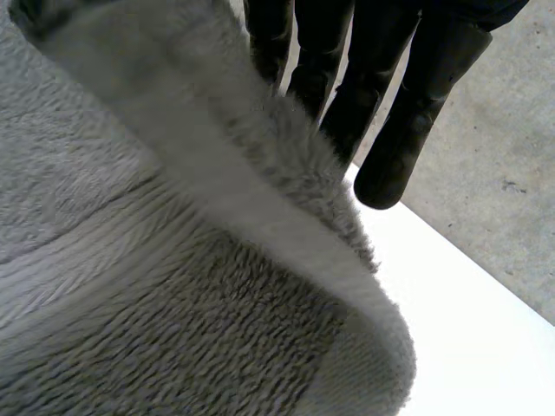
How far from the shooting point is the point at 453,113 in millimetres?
453

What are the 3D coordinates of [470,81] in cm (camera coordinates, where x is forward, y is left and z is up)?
(43.7, -25.3, 16.0)

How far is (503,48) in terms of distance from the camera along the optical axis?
1.357 feet

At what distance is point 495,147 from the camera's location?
43.8 cm

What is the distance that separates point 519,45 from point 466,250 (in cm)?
26.6

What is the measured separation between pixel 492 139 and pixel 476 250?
15.2cm

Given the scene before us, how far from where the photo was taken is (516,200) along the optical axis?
1.435 ft

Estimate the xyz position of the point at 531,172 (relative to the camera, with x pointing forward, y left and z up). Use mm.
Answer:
(424, -322, 41)

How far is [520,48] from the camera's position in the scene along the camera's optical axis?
0.405m

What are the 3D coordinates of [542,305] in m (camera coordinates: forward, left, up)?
(0.445, -0.353, -0.132)

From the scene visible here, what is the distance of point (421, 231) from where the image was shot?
0.453m

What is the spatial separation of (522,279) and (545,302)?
0.038 metres

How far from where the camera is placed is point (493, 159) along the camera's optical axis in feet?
1.448

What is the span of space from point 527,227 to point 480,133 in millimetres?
135

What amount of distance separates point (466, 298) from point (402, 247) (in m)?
0.085

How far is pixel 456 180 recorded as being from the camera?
18.40 inches

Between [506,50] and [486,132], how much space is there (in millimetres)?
98

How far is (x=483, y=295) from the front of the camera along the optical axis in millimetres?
397
